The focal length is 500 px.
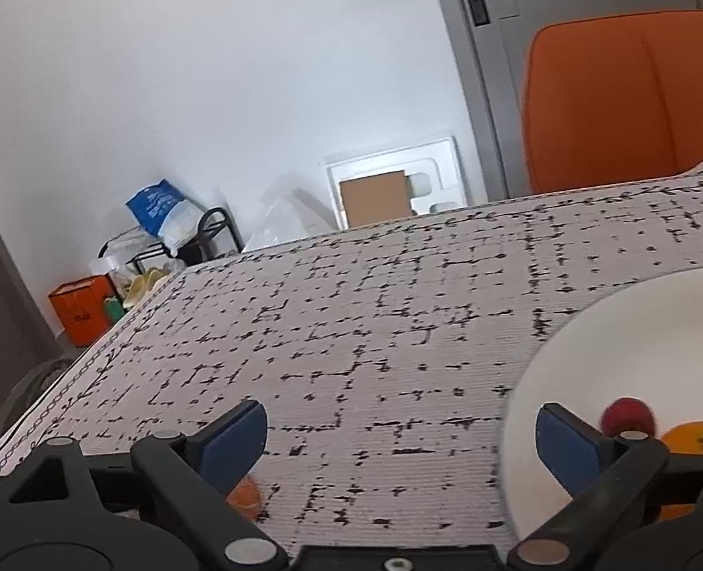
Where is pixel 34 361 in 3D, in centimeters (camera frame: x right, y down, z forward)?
(-185.5, 42.7, 244.7)

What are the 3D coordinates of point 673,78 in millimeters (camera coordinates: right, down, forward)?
(460, -306, 566)

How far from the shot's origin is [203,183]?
195.3cm

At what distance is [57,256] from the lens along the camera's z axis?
2.368 meters

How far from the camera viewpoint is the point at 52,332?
2490mm

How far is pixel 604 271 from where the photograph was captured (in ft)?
0.976

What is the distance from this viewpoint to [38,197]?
87.06 inches

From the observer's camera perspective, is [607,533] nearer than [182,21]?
Yes

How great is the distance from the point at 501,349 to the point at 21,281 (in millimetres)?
2837

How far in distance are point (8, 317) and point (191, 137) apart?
61.10 inches

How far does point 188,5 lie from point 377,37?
0.744 meters

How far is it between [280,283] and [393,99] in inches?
51.85

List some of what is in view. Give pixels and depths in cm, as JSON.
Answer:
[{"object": "plate", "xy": [685, 316], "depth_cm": 20.1}, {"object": "red fruit", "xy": [626, 416], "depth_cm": 16.7}]

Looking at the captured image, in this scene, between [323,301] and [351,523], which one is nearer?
[351,523]

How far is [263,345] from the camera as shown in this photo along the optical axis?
0.361m

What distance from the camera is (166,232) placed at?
182.8 centimetres

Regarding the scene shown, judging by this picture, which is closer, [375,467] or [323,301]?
[375,467]

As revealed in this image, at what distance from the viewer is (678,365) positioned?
0.634 ft
